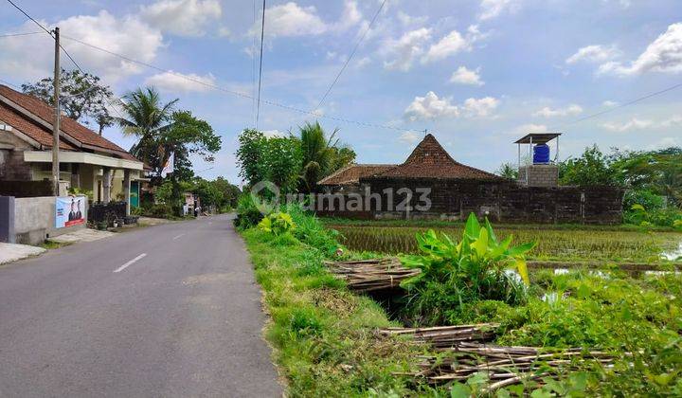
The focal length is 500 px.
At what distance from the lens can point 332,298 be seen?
690cm

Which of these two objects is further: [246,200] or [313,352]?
[246,200]

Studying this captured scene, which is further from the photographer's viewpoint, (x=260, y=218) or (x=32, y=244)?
(x=260, y=218)

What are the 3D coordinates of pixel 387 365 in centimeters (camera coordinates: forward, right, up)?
(401, 38, -134)

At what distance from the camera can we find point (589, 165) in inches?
1259

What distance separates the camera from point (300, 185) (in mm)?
33969

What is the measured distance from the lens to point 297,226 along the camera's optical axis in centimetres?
1636

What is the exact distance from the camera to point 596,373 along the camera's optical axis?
2502 mm

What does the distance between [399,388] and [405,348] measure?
986 mm

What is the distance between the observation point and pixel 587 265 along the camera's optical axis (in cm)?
1114

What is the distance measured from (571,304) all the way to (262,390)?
3718mm

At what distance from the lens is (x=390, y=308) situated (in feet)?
25.0

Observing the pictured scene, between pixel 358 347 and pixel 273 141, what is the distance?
69.4 ft

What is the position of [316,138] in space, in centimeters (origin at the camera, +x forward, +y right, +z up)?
(3475, -169, 421)

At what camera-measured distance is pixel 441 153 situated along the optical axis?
99.0 feet

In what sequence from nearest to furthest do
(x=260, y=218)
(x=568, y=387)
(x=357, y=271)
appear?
(x=568, y=387) → (x=357, y=271) → (x=260, y=218)

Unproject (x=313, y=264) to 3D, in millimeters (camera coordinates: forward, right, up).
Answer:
(8820, -496, -1168)

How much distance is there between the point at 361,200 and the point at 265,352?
2345 centimetres

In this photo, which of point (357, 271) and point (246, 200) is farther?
point (246, 200)

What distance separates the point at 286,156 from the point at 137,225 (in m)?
9.96

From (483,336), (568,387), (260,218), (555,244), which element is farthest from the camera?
(260,218)

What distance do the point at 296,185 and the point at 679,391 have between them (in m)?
24.4

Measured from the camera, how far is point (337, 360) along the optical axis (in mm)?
4320
